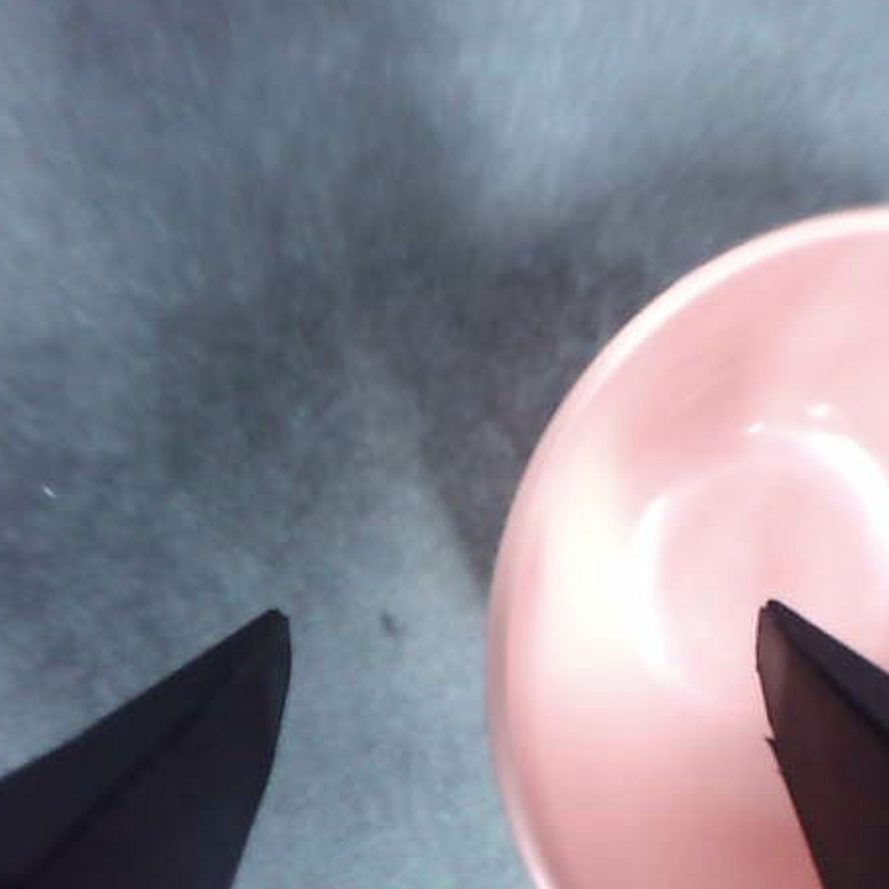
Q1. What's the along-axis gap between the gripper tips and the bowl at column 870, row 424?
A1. About 4.6 cm

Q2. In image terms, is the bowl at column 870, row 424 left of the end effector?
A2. Nope

